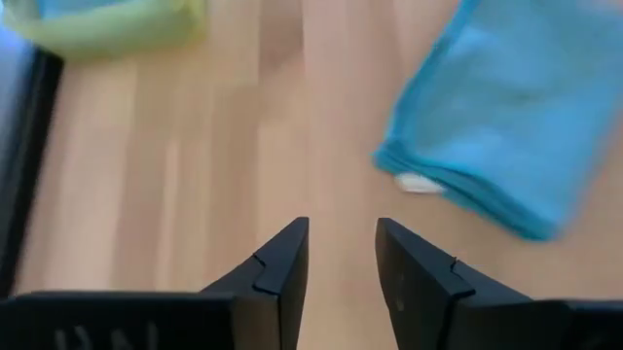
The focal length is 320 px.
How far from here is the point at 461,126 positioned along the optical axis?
263 mm

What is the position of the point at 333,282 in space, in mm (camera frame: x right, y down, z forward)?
(15, 83, 249)

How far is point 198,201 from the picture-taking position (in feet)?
0.949

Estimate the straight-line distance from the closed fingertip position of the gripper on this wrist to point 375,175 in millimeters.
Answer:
164

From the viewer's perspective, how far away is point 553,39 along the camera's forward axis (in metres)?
0.259

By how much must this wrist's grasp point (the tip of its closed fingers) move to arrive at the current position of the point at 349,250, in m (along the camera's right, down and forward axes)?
(0.018, 0.039, 0.144)

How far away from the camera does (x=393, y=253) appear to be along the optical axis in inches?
3.36

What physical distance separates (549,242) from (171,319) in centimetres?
27.3

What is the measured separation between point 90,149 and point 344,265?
0.289m

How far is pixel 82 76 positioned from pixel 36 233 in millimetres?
179

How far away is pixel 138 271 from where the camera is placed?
28.1 centimetres

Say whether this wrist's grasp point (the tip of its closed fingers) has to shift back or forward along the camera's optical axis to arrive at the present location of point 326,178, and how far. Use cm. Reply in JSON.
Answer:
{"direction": "forward", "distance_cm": 16.4}

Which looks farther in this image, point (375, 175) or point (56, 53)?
point (56, 53)

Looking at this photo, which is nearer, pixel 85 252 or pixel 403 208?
pixel 403 208

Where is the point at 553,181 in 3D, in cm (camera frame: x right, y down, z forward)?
(18.3, 0.3, 23.9)

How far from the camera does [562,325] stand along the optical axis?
1.41 inches

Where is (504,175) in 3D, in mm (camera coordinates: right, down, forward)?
(149, -2, 246)

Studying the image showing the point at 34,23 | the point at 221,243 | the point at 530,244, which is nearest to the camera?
the point at 530,244

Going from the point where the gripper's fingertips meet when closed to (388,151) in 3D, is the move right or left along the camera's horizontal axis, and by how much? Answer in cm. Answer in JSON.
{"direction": "right", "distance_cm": 5.1}

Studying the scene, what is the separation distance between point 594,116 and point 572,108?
0.016 m

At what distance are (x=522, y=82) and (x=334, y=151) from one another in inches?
6.53

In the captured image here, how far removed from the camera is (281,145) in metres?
0.290

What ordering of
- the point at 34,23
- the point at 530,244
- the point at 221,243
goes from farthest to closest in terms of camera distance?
the point at 34,23 → the point at 221,243 → the point at 530,244

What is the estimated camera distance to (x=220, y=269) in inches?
10.56

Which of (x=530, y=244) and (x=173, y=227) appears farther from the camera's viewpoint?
(x=173, y=227)

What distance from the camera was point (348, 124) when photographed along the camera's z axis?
284 millimetres

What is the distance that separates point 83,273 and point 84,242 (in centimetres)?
2.9
